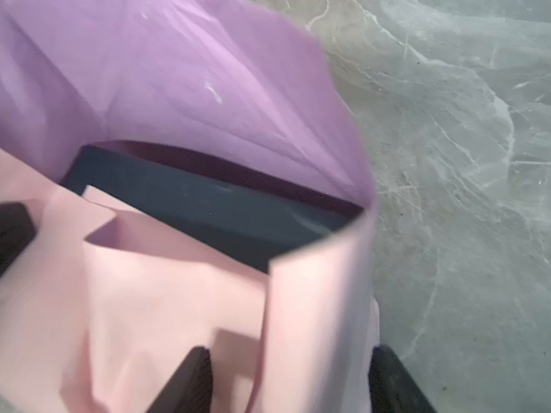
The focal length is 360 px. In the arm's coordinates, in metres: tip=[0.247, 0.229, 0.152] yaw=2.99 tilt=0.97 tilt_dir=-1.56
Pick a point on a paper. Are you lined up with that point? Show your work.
Paper: pixel (131, 72)
Going straight down, the gripper lands at: (285, 365)
Offset right in the image ≈ -0.058 m
Offset up in the image ≈ 0.093 m
Image right, in the arm's axes = (cos(yaw), sin(yaw)) = (cos(2.99), sin(2.99)) = (-0.989, 0.151)
Image up, in the arm's axes = (-sin(yaw), cos(yaw)) = (-0.151, -0.989)
Move = offset right × image right + offset up × image up = -0.058 × (-0.989, 0.151) + 0.093 × (-0.151, -0.989) = (0.043, -0.101) m
Goal = tip + move = (0.247, 0.229) + (0.043, -0.101) = (0.290, 0.128) m
Length of the move = √(0.043² + (-0.101)²) = 0.110 m
Lined up (within 0.02 m)? 0.110 ≥ 0.02, so no
